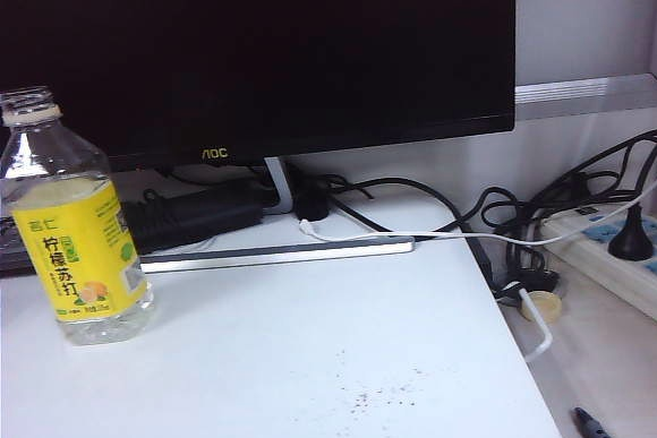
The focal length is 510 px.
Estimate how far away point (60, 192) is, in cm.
31.9
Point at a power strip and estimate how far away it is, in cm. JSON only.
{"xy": [648, 283], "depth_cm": 41.3}
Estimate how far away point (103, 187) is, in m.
0.337
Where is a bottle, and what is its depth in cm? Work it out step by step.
Position in the image: (59, 192)
Opposite edges: (21, 88), (106, 341)
Size in pixels = √((106 - 21)² + (341 - 88)²) = 267 px
True size ≈ 17.1 cm
Depth = focal length · true size / size in pixels = 510 · 17.1 / 267 = 32.7 cm
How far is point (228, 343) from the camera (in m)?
0.351
